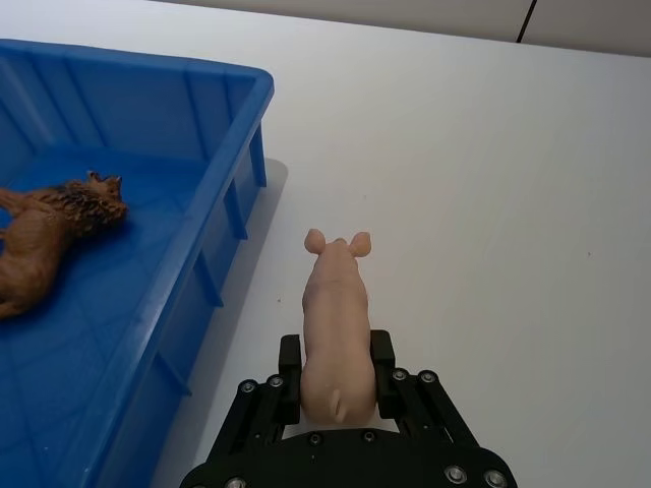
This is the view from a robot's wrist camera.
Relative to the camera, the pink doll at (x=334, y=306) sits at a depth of 16.3 centimetres.
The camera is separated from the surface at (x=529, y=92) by 36.5 centimetres.
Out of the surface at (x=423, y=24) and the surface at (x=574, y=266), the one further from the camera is the surface at (x=423, y=24).
